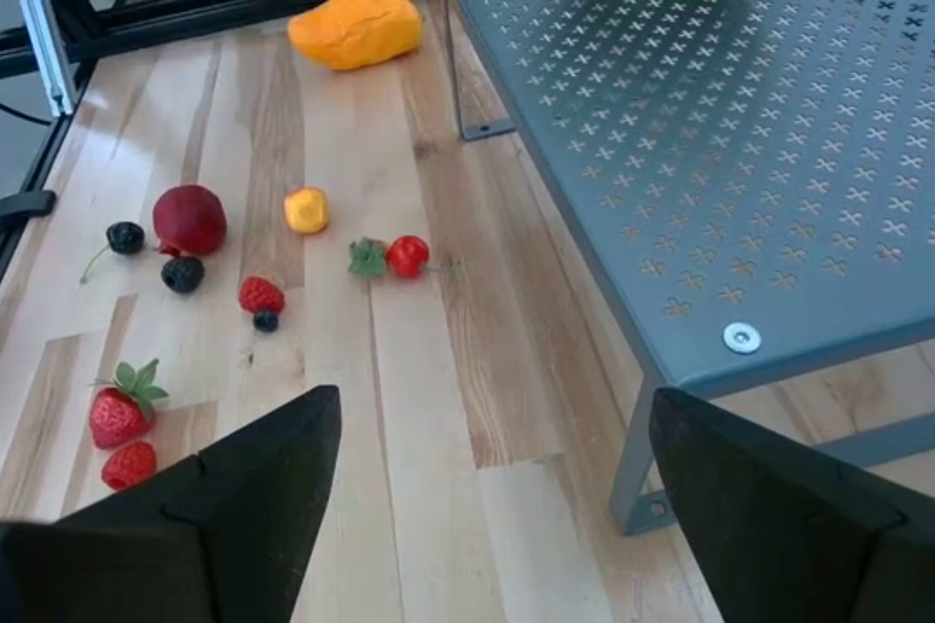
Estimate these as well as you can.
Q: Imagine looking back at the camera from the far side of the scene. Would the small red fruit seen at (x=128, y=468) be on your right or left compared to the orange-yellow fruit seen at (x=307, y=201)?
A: right
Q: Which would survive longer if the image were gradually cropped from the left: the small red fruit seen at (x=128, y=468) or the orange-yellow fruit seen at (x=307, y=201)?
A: the orange-yellow fruit
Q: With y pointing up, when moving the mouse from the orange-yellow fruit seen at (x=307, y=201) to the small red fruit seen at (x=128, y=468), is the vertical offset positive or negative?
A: negative
